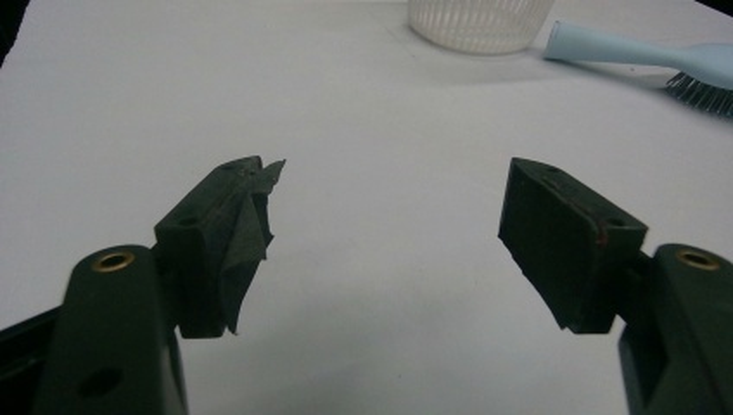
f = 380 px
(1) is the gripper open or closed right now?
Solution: The gripper is open, with a wide gap between its fingers.
(2) Estimate the distance from the camera to the basket @ (x=479, y=21). In inches, please.
Solution: Approximately 12.1 inches
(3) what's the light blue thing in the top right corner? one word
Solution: Brush
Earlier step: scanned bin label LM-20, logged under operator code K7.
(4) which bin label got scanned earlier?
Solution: Bin label LM-20
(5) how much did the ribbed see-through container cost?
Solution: The photo doesn't show its price, so I can't tell.
(6) What's the as-the-crow-flies distance from the point at (x=358, y=341) to the point at (x=128, y=114) (inches)?
Solution: Approximately 7.4 inches
